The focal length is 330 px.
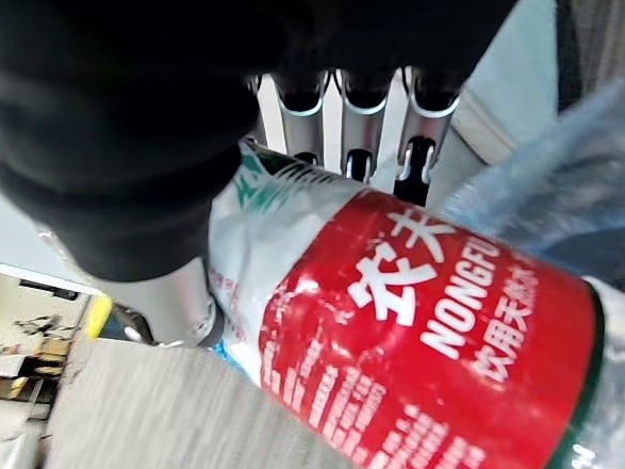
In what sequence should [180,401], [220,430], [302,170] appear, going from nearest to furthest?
[302,170], [220,430], [180,401]

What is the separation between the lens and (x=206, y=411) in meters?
1.037

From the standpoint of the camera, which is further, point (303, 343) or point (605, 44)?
point (605, 44)

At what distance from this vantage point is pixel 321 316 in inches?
3.04

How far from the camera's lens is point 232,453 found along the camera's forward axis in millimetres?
865

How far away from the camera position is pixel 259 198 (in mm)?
94

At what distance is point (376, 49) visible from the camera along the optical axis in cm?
6.7

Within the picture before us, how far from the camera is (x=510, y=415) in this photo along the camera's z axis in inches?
2.60

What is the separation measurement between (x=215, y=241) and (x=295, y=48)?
52 millimetres

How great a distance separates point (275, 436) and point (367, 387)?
2.724 feet

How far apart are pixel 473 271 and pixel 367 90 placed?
7.9 cm

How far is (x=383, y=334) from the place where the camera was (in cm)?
7.3

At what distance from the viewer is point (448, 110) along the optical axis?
0.388 feet

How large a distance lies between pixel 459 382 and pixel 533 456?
0.061 ft

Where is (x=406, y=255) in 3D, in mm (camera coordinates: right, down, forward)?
(22, 5, 81)

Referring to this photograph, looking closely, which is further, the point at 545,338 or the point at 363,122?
the point at 363,122

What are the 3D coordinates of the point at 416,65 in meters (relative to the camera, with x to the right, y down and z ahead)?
(0.022, -0.035, 0.073)

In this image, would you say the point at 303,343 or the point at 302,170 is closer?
the point at 303,343

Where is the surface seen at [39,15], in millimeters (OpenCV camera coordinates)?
(-30, -24, 35)

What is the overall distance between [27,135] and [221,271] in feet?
0.173

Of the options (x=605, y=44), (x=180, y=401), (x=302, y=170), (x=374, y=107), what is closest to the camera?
(x=302, y=170)

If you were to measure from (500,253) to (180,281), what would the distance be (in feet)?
0.253

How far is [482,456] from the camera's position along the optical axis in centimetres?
6.9
